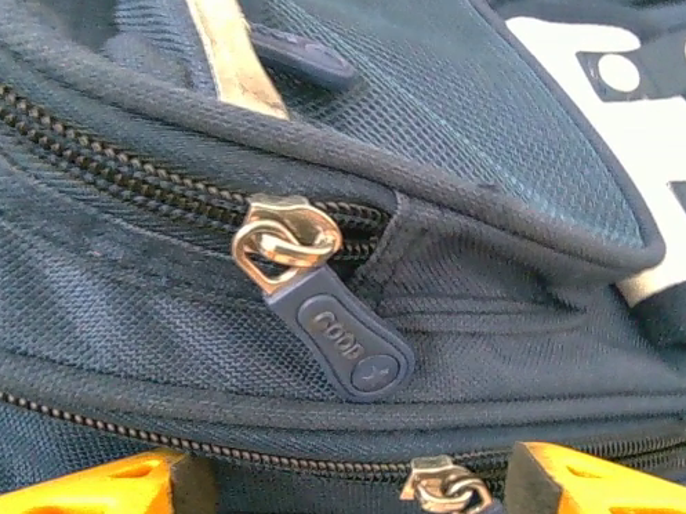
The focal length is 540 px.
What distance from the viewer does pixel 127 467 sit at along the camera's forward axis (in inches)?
3.16

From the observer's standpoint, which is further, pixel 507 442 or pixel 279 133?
pixel 507 442

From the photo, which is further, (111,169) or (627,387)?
(627,387)

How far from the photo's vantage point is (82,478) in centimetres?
7.6

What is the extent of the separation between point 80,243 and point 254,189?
2.8 cm

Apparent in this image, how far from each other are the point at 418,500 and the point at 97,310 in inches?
2.65

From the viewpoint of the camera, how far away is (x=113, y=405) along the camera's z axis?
83 mm

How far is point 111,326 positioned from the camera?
0.08 m

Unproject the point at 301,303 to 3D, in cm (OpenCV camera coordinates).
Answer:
(-0.6, 0.7, 8.3)

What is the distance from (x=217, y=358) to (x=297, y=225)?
0.085 feet

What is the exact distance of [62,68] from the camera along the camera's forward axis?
0.07 m

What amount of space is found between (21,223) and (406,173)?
0.06 meters

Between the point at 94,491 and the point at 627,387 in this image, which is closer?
the point at 94,491

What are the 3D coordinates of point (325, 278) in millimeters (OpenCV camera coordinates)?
(-3, 3, 83)

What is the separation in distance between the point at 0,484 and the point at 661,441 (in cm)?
13.4

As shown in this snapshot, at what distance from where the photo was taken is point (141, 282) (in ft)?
0.28

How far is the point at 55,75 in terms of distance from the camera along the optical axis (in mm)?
75

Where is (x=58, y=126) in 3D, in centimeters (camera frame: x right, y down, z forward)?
(-4.0, -1.8, 7.7)

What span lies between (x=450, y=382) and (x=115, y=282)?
0.06 meters

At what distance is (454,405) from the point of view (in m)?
0.10

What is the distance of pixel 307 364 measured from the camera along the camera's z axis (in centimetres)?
9.1
